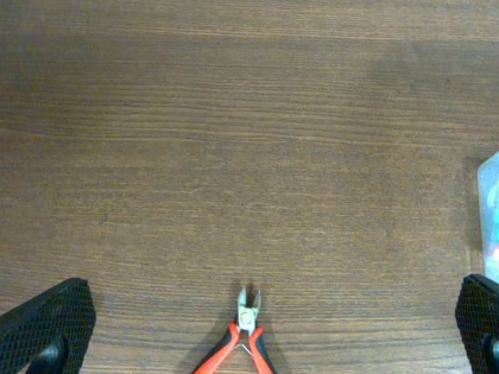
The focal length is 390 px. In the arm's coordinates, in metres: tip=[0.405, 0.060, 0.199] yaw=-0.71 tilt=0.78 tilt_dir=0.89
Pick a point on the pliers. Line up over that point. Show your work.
Pliers: at (244, 324)
Where the gripper would land: (283, 292)
Offset right in the picture: about -0.028 m
Offset up in the picture: about -0.023 m
Picture right, in the arm's axes = (cos(yaw), sin(yaw)) = (cos(-0.71), sin(-0.71)) = (0.758, -0.652)
Picture up, in the arm's axes = (-sin(yaw), cos(yaw)) = (0.652, 0.758)
Move = offset right * picture right + offset up * picture up = -0.028 * (0.758, -0.652) + (-0.023) * (0.652, 0.758) = (-0.036, 0.001) m
New position = tip + move = (0.405, 0.060) + (-0.036, 0.001) = (0.369, 0.061) m
Length of the move = sqrt((-0.036)^2 + 0.001^2) = 0.036 m
Lined up before moving (within 0.02 m)? 0.036 >= 0.02, so no
